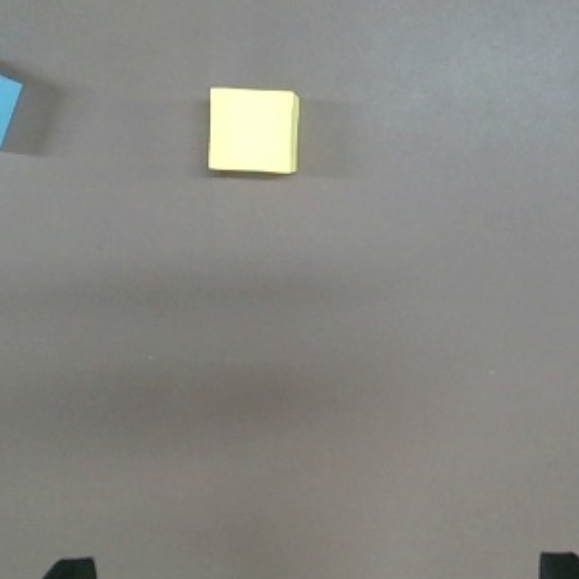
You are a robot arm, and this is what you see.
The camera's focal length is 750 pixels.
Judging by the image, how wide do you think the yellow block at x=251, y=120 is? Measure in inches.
About 2.5 in, judging by the image.
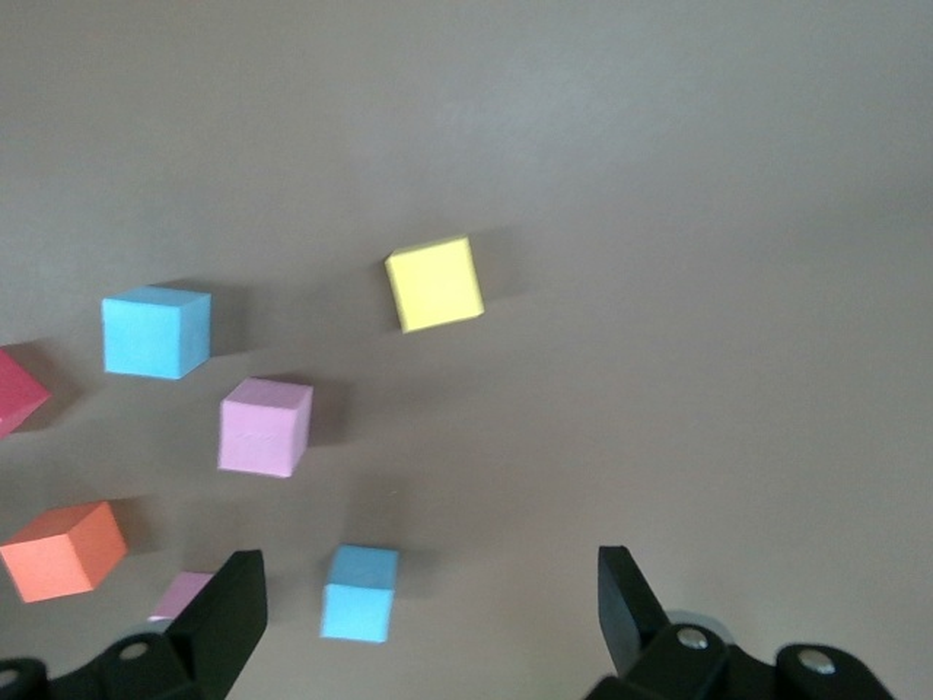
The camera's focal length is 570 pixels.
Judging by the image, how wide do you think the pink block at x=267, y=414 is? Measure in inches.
About 2.9 in, judging by the image.
